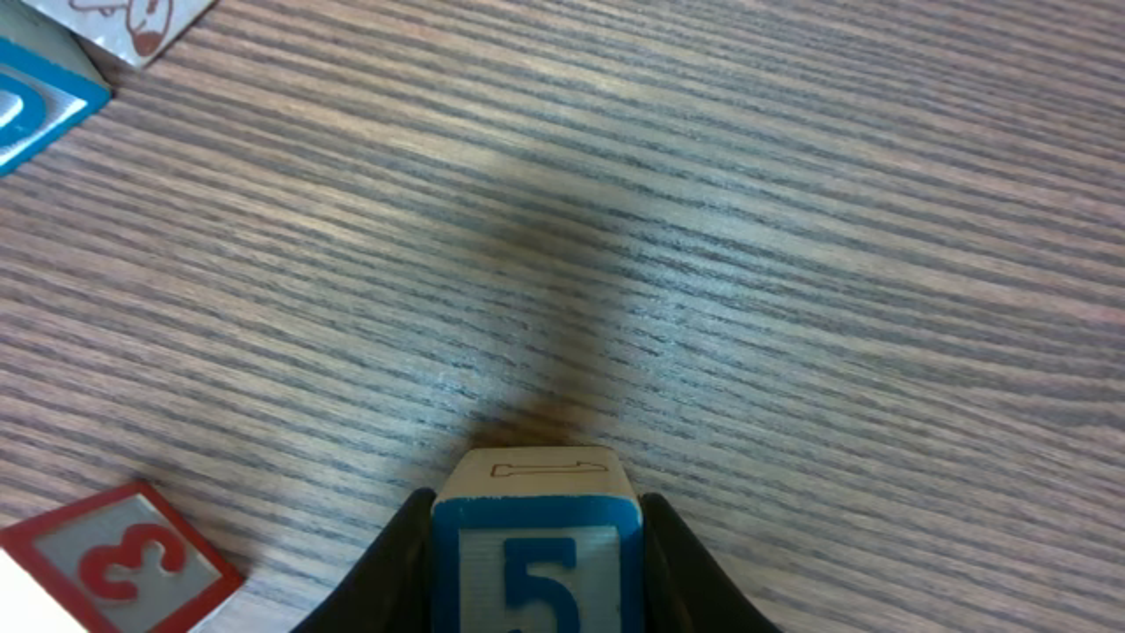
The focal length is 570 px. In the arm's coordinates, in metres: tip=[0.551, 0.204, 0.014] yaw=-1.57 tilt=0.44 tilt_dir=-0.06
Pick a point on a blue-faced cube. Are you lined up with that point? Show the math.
Blue-faced cube: pixel (537, 509)
Where the gripper would land: (556, 523)
Offset right in the picture ≈ -0.003 m
Offset up in the picture ≈ 0.008 m
Picture right, in the arm's axes = (cos(yaw), sin(yaw)) = (cos(-1.57), sin(-1.57)) = (0.001, -1.000)
Picture up, in the arm's axes = (-sin(yaw), cos(yaw)) = (1.000, 0.001)
Move = offset right × picture right + offset up × picture up = -0.003 × (0.001, -1.000) + 0.008 × (1.000, 0.001) = (0.008, 0.003) m
Goal = tip + move = (0.551, 0.204) + (0.008, 0.003) = (0.559, 0.207) m
Length of the move = √(0.008² + 0.003²) = 0.009 m
Lined up (within 0.02 m)? 0.009 < 0.02, so yes
